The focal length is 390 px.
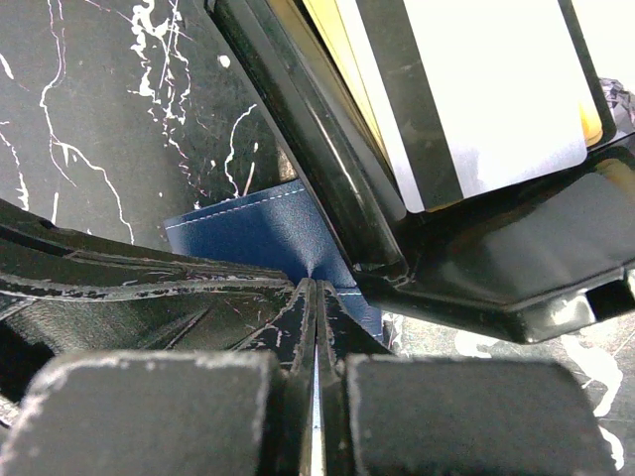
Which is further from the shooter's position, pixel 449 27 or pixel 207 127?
pixel 207 127

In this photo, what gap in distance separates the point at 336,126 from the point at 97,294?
0.245 ft

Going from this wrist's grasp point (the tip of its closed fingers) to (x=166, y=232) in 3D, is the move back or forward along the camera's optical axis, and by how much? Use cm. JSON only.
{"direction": "forward", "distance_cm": 2.7}

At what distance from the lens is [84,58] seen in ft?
0.518

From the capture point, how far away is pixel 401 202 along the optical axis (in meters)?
0.128

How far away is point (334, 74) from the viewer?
0.120 metres

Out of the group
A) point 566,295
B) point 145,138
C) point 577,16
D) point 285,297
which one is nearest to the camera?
point 566,295

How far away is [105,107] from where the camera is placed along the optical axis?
0.534ft

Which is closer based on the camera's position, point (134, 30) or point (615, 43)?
point (615, 43)

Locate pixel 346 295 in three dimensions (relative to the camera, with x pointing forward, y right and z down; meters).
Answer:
(0.159, 0.010, 0.022)

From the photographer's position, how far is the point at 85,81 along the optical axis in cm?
16.1

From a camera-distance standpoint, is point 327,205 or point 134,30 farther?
point 134,30

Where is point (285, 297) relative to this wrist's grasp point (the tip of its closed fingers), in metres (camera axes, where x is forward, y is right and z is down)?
(-0.006, -0.012, 0.001)

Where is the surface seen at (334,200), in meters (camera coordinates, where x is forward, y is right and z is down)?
(0.119, 0.004, -0.013)

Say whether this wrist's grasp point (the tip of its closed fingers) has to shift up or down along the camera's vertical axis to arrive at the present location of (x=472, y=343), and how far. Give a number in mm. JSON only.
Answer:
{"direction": "down", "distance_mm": 23}

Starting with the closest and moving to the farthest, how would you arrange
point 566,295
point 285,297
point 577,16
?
point 566,295 < point 577,16 < point 285,297

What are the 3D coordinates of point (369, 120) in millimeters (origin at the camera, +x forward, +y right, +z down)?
(124, 15, -39)

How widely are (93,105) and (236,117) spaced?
0.213 feet

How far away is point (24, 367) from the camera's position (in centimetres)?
9.6

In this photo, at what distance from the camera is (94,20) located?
152 mm

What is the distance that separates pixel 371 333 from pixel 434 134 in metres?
0.086

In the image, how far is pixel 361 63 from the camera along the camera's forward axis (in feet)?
0.384

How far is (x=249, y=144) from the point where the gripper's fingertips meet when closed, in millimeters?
65

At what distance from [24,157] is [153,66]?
8.2 cm

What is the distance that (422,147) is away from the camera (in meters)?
0.121

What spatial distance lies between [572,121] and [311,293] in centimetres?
9.3

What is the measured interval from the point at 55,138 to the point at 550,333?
0.661ft
